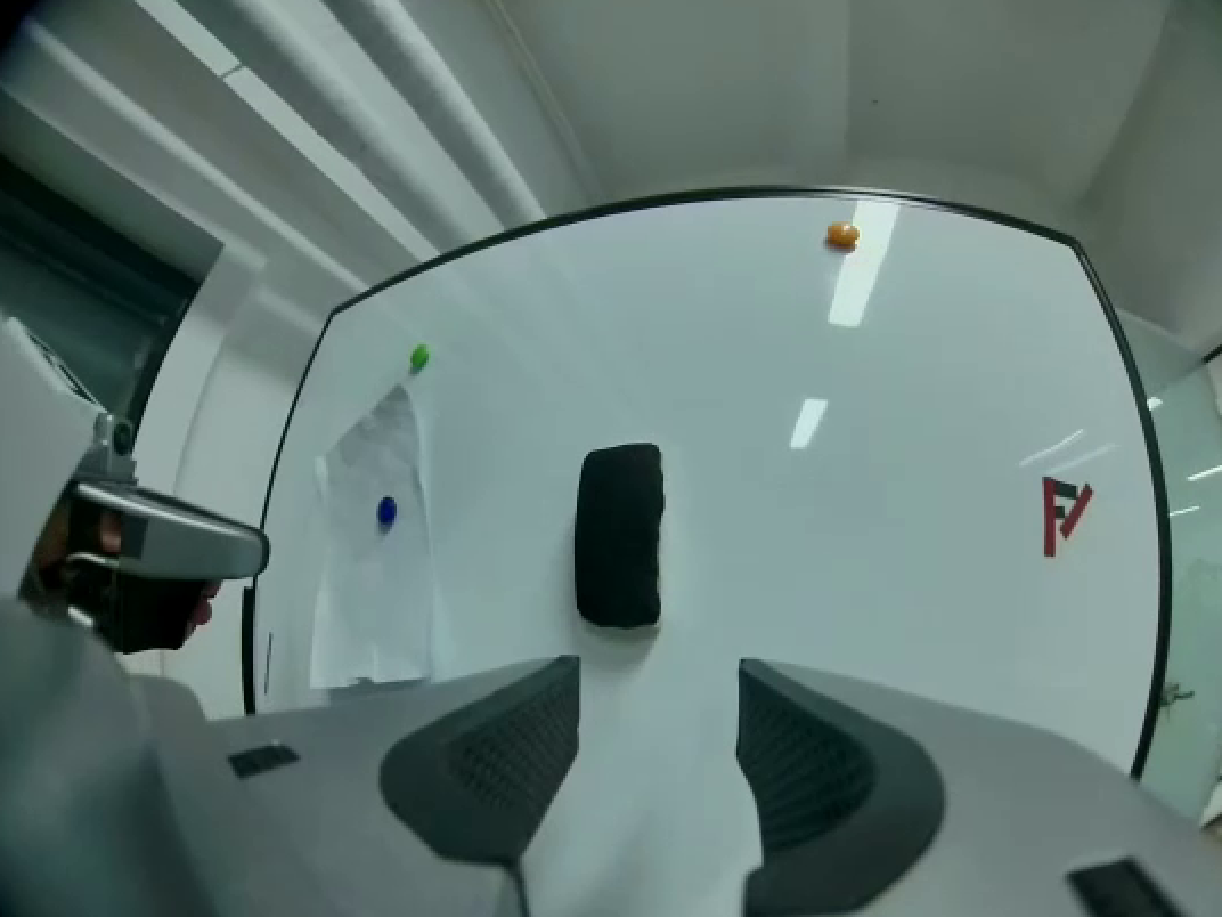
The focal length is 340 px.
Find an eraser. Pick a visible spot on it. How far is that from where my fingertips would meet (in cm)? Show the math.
Where the fingertips would meet: at (632, 648), depth ~ 10.7 cm
Eraser: at (618, 537), depth ~ 20.2 cm
Forward = object depth - fingertip depth = 20.2 - 10.7 = 9.5 cm
Right of the fingertips ~ -1.4 cm
Down from the fingertips ~ -2.3 cm
Total distance = sqrt(forward**2 + right**2 + down**2) = sqrt(9.5**2 + (-1.4)**2 + (-2.3)**2) = 9.9 cm
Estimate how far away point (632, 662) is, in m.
0.22
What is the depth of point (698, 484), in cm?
23.5
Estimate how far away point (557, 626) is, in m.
0.24
